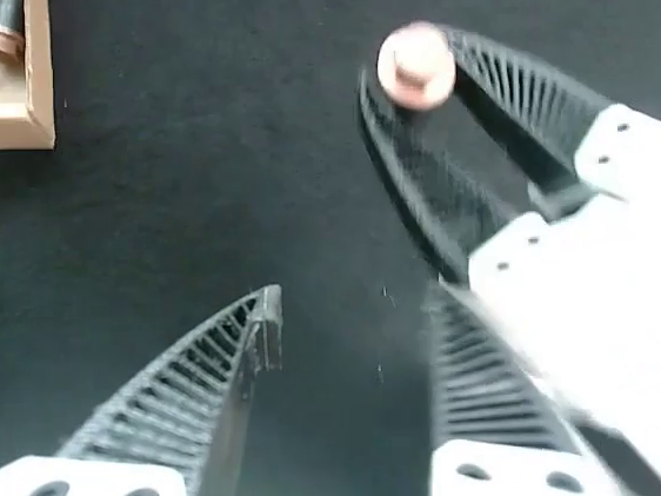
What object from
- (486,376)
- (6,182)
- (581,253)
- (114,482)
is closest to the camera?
(114,482)

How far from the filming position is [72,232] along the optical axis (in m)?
0.26

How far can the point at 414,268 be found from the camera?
0.983 feet

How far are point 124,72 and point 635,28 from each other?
0.34 meters

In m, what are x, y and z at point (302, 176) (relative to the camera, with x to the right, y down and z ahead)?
(-0.015, -0.040, 0.293)

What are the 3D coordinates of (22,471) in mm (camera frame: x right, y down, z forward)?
(-40, 29, 70)

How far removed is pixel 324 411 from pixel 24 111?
20.0 cm

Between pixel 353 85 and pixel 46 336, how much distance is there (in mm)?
208

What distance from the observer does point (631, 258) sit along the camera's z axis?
12.9 cm

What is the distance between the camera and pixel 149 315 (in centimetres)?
26.2

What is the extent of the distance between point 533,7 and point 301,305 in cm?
24.8

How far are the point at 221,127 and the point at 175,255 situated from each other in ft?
0.24

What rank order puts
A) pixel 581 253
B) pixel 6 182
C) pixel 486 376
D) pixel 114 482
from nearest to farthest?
pixel 114 482 < pixel 486 376 < pixel 581 253 < pixel 6 182

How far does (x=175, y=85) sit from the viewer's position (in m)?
0.28

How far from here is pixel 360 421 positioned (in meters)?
0.28

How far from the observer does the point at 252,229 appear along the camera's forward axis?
0.922 ft

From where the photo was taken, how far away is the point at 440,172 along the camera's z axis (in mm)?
151

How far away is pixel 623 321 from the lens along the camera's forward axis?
122 millimetres

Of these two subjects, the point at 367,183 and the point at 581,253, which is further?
the point at 367,183

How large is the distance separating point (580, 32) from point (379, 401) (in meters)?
0.27

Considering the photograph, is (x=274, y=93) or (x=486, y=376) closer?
(x=486, y=376)

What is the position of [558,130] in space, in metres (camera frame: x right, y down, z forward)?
(0.063, -0.033, 0.148)

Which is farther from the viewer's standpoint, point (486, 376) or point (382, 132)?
point (382, 132)
